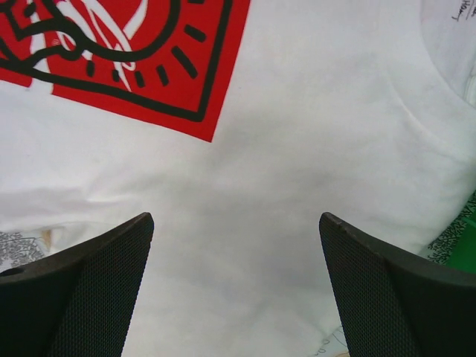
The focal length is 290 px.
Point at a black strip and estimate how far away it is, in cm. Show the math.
Location: (177, 52)
Edges: (173, 47), (196, 76)
Span in the image = sqrt((196 - 173)^2 + (76 - 47)^2) = 37 px
Real span ≈ 2.5 cm
Depth = focal length * real span / span in the image = 290 * 2.5 / 37 = 19.6 cm
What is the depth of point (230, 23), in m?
0.187
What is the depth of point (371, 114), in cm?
18.1
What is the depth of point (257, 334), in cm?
23.0
